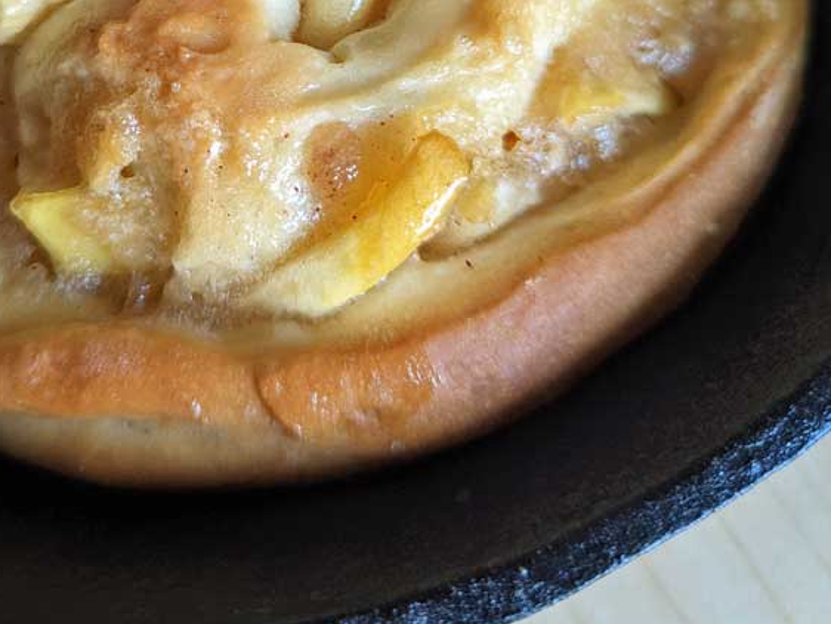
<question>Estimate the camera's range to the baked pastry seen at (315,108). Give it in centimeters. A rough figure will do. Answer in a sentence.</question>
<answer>Looking through the camera, the baked pastry seen at (315,108) is about 18 cm away.</answer>
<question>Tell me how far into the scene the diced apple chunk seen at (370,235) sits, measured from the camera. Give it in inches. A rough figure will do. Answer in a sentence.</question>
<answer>The camera sees the diced apple chunk seen at (370,235) at a depth of 7 in.</answer>
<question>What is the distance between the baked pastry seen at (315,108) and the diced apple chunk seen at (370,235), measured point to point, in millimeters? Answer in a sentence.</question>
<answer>The Euclidean distance from the baked pastry seen at (315,108) to the diced apple chunk seen at (370,235) measures 13 mm.</answer>
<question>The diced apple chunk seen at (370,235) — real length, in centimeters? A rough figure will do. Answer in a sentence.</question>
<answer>The span of the diced apple chunk seen at (370,235) along its longest direction is 2 cm.</answer>
